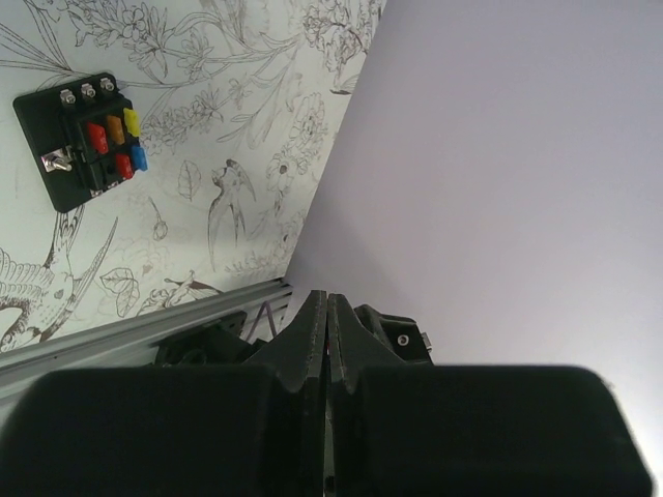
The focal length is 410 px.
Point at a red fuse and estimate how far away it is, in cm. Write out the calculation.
Pixel: (97, 134)
Edge pixels: (95, 123), (100, 152)
Size in the image = √((100 − 95)² + (152 − 123)²) = 29 px
Physical size ≈ 1.9 cm
Distance from the camera = focal length × physical size ÷ size in the image = 410 × 1.9 ÷ 29 = 26.9 cm
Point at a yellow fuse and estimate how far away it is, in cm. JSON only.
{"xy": [114, 121], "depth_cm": 27.8}
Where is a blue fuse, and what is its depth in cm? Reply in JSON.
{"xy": [139, 157], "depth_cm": 31.2}
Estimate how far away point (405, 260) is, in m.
0.747
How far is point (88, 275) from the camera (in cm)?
34.7
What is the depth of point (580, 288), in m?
0.654
